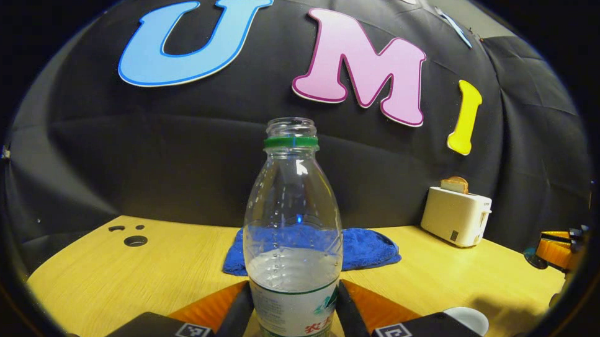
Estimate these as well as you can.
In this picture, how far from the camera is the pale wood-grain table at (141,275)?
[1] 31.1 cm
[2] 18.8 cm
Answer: 2
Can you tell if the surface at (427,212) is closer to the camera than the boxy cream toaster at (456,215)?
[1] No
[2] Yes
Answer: 1
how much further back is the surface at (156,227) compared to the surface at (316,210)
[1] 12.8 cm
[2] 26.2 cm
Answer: 2
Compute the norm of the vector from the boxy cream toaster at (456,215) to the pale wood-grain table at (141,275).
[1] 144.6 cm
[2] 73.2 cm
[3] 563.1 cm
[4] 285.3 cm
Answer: 2
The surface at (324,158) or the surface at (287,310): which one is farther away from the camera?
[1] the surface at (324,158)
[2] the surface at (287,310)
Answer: 1
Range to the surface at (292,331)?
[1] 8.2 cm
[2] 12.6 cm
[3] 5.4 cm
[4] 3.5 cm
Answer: 1
